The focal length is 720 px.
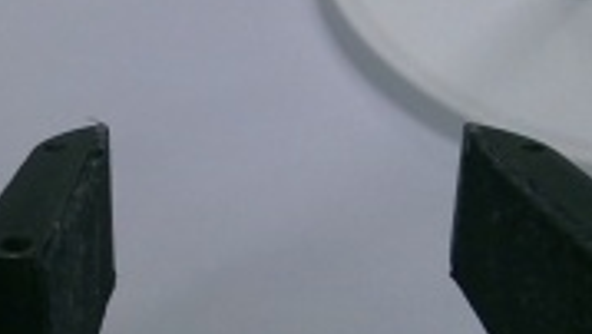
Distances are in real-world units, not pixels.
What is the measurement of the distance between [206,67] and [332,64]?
46 mm

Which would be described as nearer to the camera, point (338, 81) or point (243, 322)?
point (243, 322)

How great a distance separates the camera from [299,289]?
0.204 meters

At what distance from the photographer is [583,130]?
252 millimetres

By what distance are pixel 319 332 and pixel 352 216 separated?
0.041 meters

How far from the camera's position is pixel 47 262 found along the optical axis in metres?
0.070

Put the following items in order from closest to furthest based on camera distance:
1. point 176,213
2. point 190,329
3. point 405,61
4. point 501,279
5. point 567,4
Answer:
1. point 501,279
2. point 190,329
3. point 176,213
4. point 405,61
5. point 567,4

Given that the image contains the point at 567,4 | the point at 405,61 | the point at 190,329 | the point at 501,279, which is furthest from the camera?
the point at 567,4

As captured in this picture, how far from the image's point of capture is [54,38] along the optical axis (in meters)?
0.251

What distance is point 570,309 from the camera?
3.19 inches

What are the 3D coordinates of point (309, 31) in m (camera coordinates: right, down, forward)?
(0.004, -0.052, 0.275)

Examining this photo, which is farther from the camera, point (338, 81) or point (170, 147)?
point (338, 81)

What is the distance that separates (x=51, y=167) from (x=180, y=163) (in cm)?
13.7

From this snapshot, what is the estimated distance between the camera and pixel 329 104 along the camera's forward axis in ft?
0.828

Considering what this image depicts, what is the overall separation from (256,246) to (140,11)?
11.1 cm

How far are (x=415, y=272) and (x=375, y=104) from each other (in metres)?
0.067

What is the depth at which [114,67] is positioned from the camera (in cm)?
24.7

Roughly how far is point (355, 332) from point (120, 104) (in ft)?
0.349

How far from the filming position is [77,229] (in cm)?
8.1

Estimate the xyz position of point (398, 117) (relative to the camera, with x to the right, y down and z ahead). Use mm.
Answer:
(34, -17, 253)

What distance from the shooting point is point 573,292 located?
81mm

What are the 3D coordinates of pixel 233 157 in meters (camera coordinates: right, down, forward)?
(-0.021, -0.003, 0.230)

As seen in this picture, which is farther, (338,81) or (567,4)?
(567,4)
